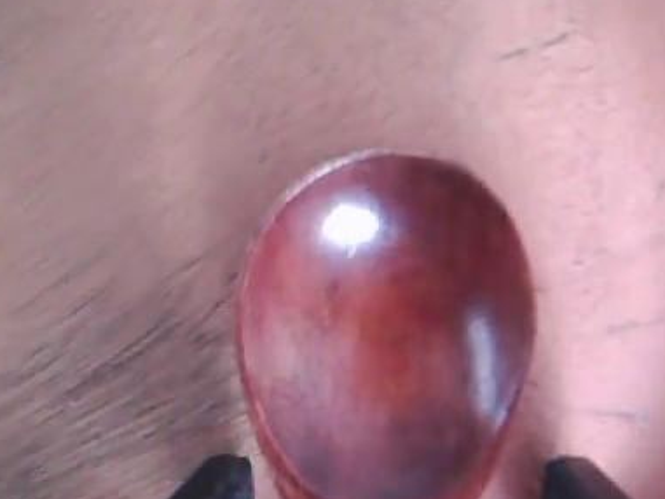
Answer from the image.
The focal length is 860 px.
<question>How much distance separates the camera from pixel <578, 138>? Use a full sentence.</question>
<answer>Seen from the camera, pixel <578, 138> lies at a depth of 123 millimetres.</answer>
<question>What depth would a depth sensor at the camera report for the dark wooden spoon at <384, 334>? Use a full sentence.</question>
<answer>Relative to the camera, the dark wooden spoon at <384, 334> sits at a depth of 111 millimetres.</answer>
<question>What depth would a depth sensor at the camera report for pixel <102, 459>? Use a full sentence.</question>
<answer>Judging by eye, pixel <102, 459> is 130 millimetres from the camera.</answer>
